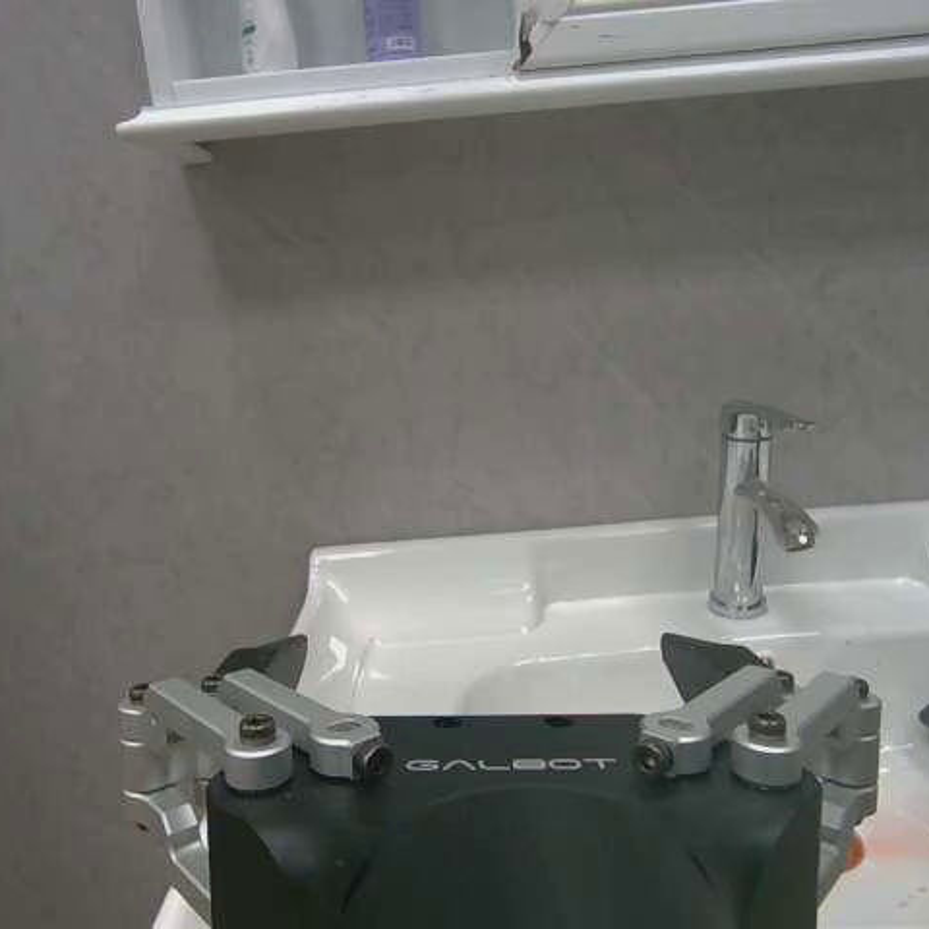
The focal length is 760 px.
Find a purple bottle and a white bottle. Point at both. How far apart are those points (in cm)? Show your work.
Purple bottle: pixel (389, 47), depth ≈ 57.0 cm
White bottle: pixel (269, 43), depth ≈ 57.8 cm
Offset in the image plane ≈ 9.3 cm
Depth offset = 57.8 - 57.0 = 0.8 cm
Total distance = √(offset in the image plane² + depth offset²) = √(9.3² + 0.8²) = 9.3 cm
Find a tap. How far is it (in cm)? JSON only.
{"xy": [749, 502], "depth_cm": 64.8}
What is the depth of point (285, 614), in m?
0.771
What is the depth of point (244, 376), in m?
0.711
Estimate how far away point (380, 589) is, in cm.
71.5
